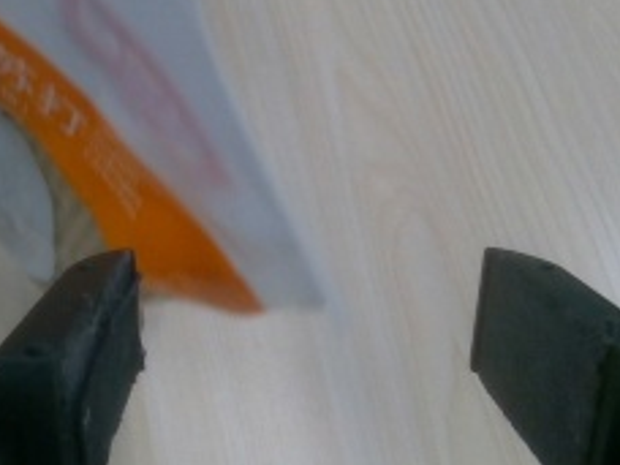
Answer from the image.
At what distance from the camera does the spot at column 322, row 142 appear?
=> 31.4 cm
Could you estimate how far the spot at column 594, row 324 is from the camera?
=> 7.5 cm
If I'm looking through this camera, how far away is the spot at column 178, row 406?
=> 24.6 cm
